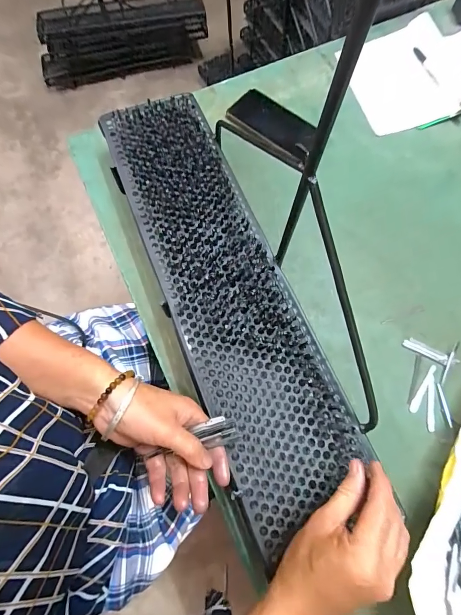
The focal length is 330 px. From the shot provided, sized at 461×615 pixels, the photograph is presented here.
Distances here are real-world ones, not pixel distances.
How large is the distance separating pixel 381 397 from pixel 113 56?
1.670 meters

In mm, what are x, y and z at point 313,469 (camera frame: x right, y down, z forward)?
(85, 166, 343)

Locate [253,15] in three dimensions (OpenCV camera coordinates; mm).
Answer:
(86, -1100, 1262)

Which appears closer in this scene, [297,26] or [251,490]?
[251,490]

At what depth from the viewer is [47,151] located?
131.7cm

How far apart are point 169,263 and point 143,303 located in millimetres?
84

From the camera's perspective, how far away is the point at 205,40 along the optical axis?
4.552 ft

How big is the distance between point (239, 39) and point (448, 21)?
971 millimetres

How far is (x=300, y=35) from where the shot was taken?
1196 millimetres

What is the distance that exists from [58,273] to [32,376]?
96.4 centimetres

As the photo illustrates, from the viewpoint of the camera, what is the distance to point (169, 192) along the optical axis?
42.8cm

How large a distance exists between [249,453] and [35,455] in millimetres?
195

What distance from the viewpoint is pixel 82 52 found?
4.504 feet

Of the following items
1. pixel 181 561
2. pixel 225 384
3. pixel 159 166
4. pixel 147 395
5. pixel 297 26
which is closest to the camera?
pixel 147 395

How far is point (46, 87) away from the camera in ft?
4.693

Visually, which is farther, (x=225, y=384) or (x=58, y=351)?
(x=225, y=384)

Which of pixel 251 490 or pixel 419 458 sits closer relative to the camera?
pixel 251 490

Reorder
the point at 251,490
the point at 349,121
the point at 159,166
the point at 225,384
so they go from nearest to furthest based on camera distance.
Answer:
the point at 251,490 < the point at 225,384 < the point at 159,166 < the point at 349,121

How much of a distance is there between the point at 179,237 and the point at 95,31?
4.708 feet

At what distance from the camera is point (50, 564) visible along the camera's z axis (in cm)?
24.6

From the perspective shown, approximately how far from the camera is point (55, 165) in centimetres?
126.3

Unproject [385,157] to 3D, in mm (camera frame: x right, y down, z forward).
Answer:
(249, -242, 538)

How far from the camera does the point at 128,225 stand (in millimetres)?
509
